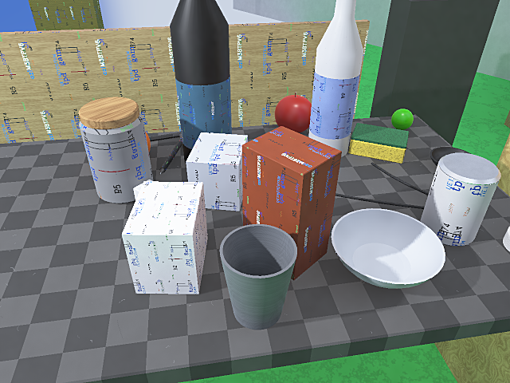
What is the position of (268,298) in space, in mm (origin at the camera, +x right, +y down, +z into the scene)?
(14, 107, 409)

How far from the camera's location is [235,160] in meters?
0.58

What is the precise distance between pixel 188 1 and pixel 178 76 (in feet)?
0.36

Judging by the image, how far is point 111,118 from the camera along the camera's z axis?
21.80 inches

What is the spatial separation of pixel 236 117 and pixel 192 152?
0.64 meters

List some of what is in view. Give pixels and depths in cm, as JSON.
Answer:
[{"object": "jar", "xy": [115, 147], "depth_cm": 57.1}, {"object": "bowl", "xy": [387, 248], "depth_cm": 55.0}]

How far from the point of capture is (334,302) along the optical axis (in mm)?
480

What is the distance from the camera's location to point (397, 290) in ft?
1.62

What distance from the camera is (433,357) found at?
4.531ft

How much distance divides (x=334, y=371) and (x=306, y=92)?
89.8 cm

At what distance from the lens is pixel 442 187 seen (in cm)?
52.5

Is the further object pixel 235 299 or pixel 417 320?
pixel 417 320

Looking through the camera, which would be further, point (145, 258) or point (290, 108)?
point (290, 108)

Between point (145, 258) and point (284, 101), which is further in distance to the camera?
point (284, 101)

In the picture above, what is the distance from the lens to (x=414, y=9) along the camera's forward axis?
1.63 m

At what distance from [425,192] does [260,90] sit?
650 mm

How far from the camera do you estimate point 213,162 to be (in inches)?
22.71

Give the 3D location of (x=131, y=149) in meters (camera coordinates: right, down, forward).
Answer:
(-0.178, -0.060, 0.587)
